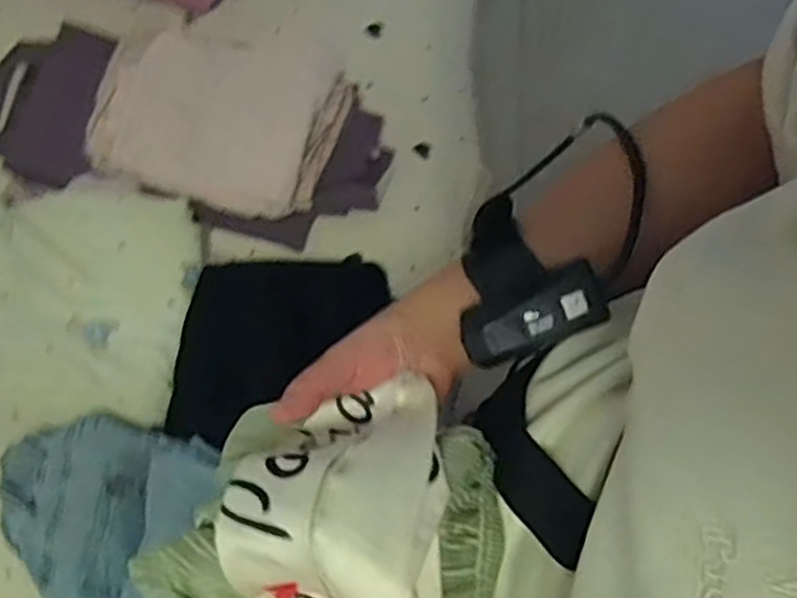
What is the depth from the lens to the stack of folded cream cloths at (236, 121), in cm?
84.1
